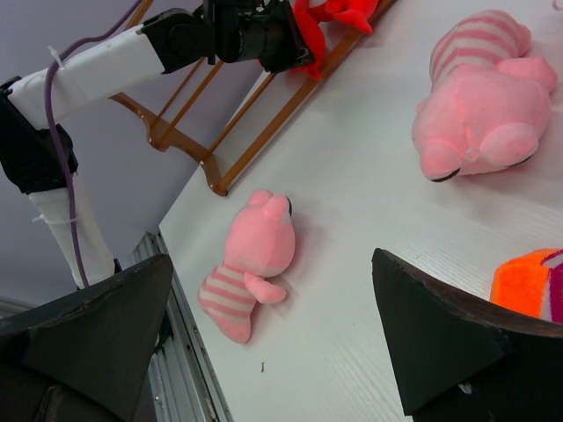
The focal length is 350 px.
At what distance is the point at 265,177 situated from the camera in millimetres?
624

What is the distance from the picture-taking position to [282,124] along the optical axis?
0.66 m

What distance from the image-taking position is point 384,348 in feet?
1.07

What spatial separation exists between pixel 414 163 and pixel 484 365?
0.36 meters

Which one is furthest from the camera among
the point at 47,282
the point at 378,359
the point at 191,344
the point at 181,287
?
the point at 47,282

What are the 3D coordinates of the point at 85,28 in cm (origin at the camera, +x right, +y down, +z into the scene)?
(-39.9, -37.5, 69.5)

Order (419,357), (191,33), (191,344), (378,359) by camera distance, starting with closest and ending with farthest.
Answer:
(419,357) < (378,359) < (191,33) < (191,344)

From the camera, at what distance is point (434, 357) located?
3.46 inches

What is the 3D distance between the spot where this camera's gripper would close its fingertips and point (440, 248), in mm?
240

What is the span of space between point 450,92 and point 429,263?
15.6 centimetres

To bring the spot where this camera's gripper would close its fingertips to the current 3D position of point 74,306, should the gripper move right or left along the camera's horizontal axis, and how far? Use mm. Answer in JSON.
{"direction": "left", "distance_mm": 48}

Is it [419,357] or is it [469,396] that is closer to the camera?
[469,396]

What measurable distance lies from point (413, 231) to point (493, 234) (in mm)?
76

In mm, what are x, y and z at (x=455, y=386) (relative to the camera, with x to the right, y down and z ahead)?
(38, 39, 77)

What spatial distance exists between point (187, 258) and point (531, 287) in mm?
596

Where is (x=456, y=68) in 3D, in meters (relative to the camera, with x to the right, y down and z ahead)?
(0.163, -0.137, 0.325)

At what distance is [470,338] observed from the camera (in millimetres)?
71

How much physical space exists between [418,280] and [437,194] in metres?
0.29

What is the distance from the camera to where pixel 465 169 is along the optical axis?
0.30 meters

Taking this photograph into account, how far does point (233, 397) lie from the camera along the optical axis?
0.43 meters

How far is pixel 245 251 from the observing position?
43.0 centimetres

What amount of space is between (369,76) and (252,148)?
0.25 m

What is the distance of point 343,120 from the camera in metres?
0.54

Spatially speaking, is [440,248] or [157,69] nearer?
[440,248]

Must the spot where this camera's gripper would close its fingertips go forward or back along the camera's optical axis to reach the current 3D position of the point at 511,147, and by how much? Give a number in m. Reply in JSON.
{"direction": "forward", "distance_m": 0.113}

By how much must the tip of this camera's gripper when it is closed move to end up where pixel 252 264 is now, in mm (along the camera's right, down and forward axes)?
(-32, 43, 280)

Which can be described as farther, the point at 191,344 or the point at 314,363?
the point at 191,344
